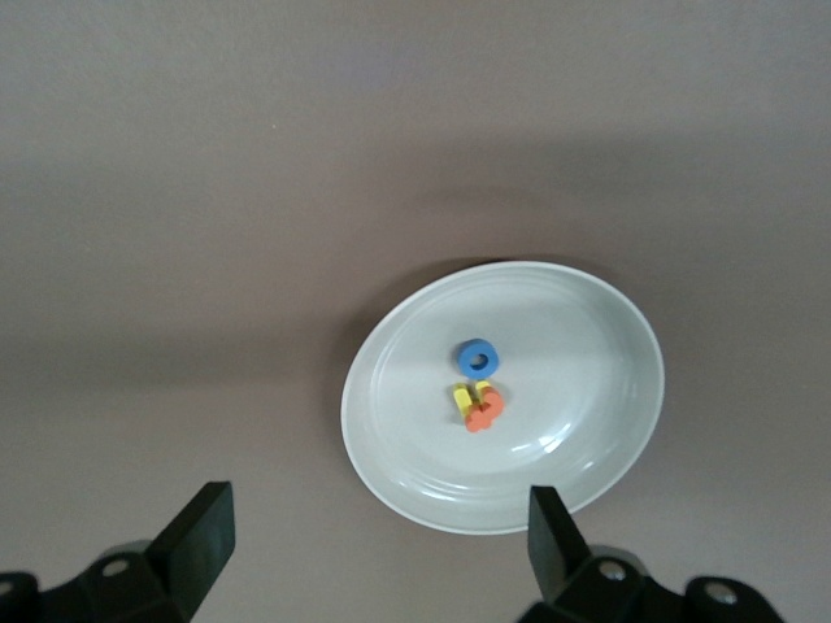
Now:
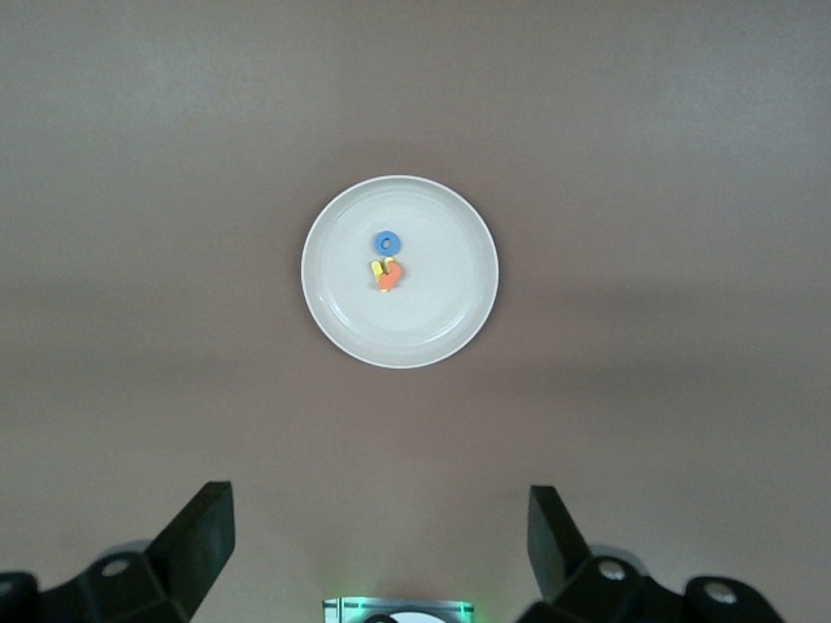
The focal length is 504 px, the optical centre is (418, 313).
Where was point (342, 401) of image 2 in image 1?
[405, 566]
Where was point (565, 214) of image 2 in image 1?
[763, 290]
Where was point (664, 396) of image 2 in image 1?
out of view
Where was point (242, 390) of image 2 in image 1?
[253, 568]
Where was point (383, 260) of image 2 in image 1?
[473, 385]
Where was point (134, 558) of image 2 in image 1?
on the gripper
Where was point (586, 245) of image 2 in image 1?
[786, 333]
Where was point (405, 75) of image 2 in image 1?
[514, 71]
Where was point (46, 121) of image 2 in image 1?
out of view
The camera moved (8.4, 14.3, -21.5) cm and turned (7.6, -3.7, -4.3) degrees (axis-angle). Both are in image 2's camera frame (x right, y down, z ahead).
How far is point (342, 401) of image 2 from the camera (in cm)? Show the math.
Match in image 1: (405, 566)
Lens distortion: small
Without the rotation = (405, 566) rotated by (-7.6, 3.7, 4.3) degrees = (415, 655)
Disparity in y = 655 - 401 = 254 px
Pixels from centre = 655 - 313 = 342 px
Depth = (focal length * move down - pixels from centre * move ahead) / disparity = (504 * 14.3 - 342 * (-21.5)) / 254 = (7207.2 - (-7353)) / 254 = 14560.2 / 254 = 57.3 cm
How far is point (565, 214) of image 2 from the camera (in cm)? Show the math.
Match in image 1: (763, 290)
Lens distortion: small
Without the rotation = (763, 290) rotated by (-7.6, 3.7, 4.3) degrees = (814, 386)
Disparity in x = 814 - 565 = 249 px
Pixels from centre = 814 - 418 = 396 px
Depth = (focal length * move right - pixels from centre * move ahead) / disparity = (504 * 8.4 - 396 * (-21.5)) / 249 = (4233.6 - (-8514)) / 249 = 12747.6 / 249 = 51.2 cm
